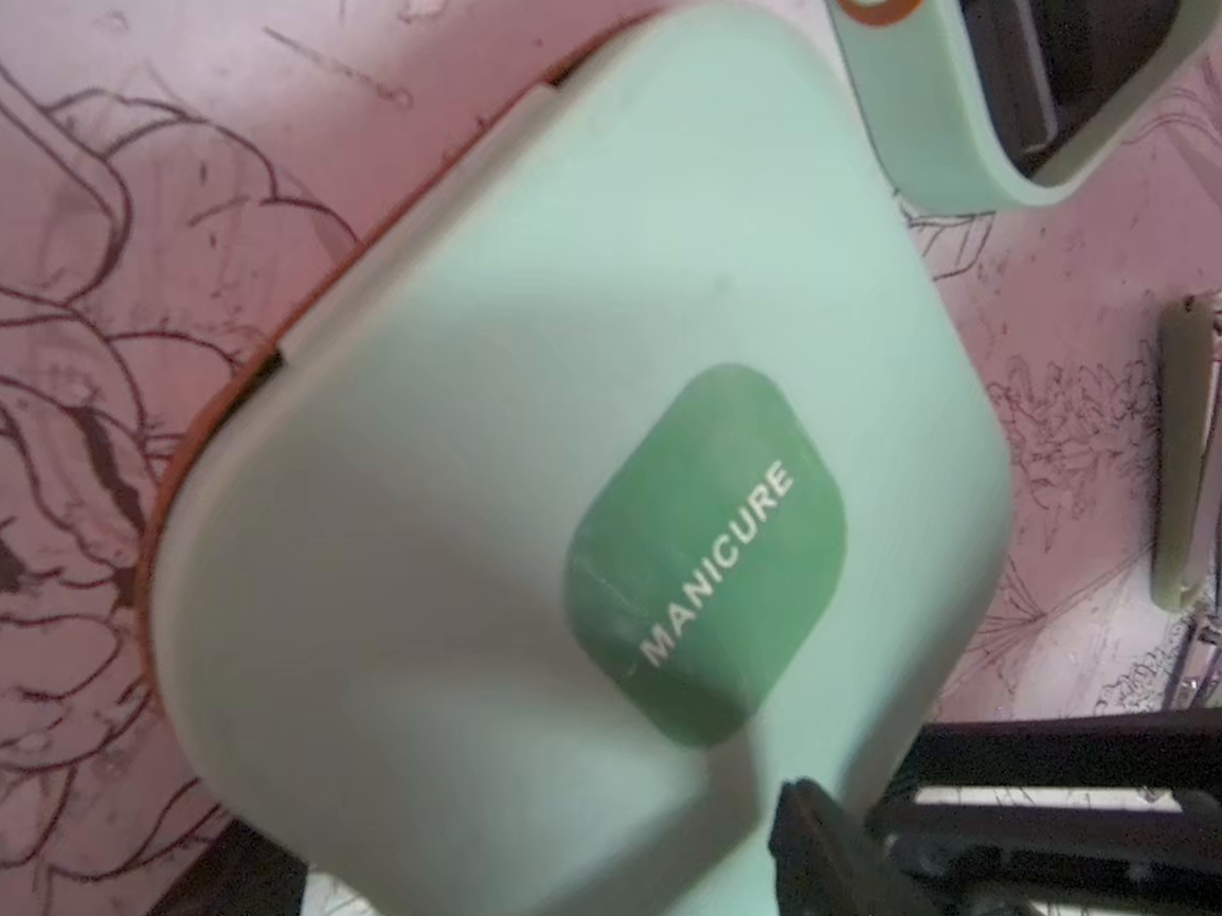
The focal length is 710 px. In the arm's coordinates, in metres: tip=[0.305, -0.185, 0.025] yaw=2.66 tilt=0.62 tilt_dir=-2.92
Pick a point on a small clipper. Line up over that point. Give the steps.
Small clipper: at (1204, 337)
Going straight down, the gripper lands at: (545, 819)
Gap right in the picture ≈ 0.197 m
Gap up in the picture ≈ 0.061 m
Picture right, in the arm's axes = (cos(yaw), sin(yaw)) = (cos(2.66), sin(2.66)) = (-0.886, 0.463)
Picture up, in the arm's axes = (-sin(yaw), cos(yaw)) = (-0.463, -0.886)
Move = gap right × picture right + gap up × picture up = 0.197 × (-0.886, 0.463) + 0.061 × (-0.463, -0.886) = (-0.203, 0.037) m
Target = tip + move = (0.305, -0.185) + (-0.203, 0.037) = (0.102, -0.148) m
Distance to move = √((-0.203)² + 0.037²) = 0.206 m
Lined up already (within 0.02 m)? 0.206 ≥ 0.02, so no
